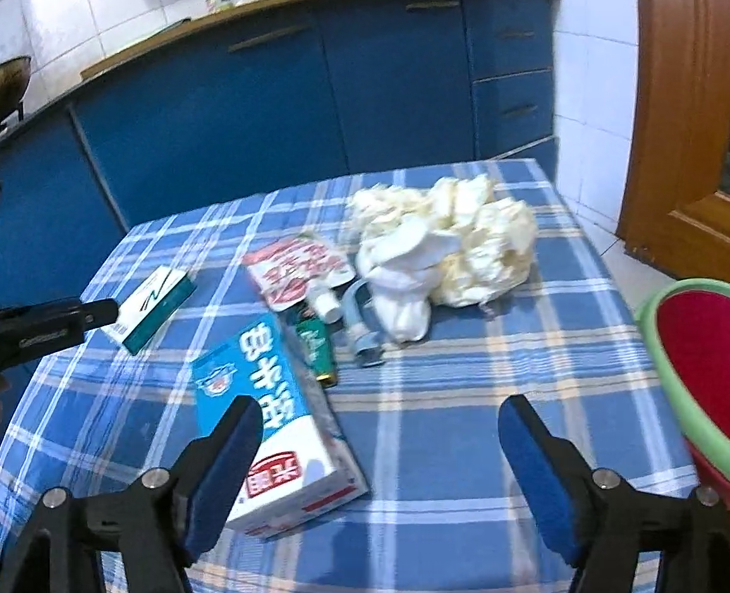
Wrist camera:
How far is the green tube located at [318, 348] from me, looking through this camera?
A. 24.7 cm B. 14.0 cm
A. 24.7 cm

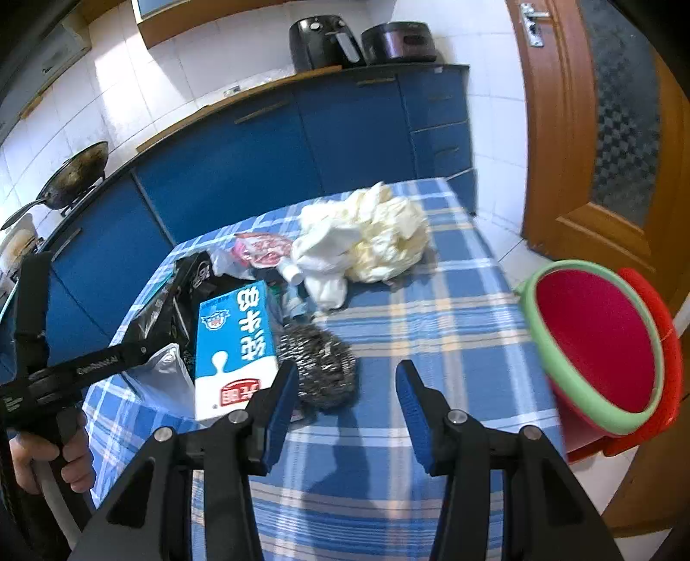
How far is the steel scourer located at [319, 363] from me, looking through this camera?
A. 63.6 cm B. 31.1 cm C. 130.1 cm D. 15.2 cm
D. 15.2 cm

